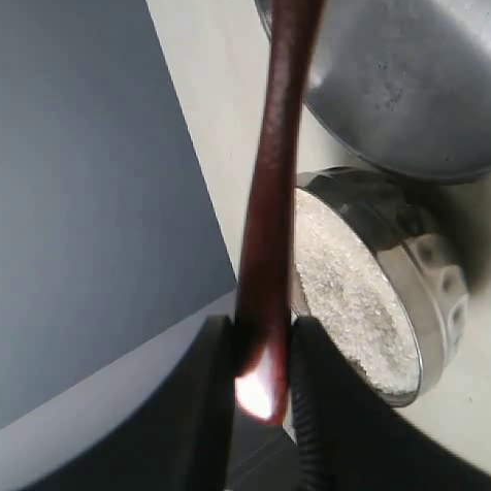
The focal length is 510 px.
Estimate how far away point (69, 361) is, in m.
0.999
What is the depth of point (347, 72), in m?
0.275
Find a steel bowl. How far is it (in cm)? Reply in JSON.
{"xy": [398, 230], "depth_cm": 23.4}
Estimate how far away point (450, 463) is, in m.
0.064
